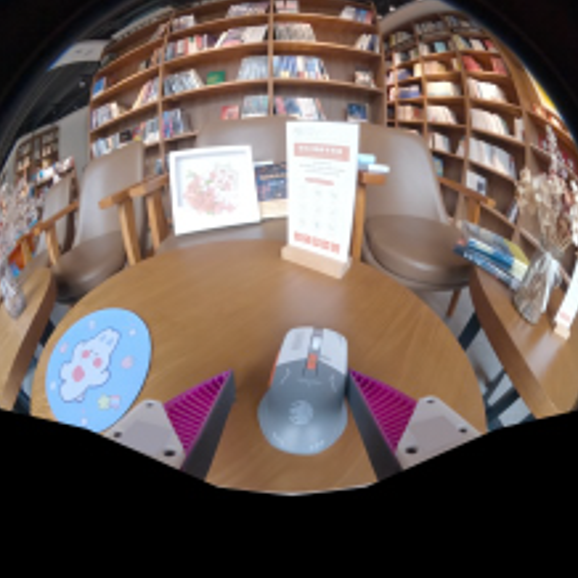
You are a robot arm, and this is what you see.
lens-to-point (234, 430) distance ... 16.4 cm
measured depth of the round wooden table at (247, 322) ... 26.6 cm
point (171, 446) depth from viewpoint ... 6.5 cm
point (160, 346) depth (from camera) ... 23.0 cm
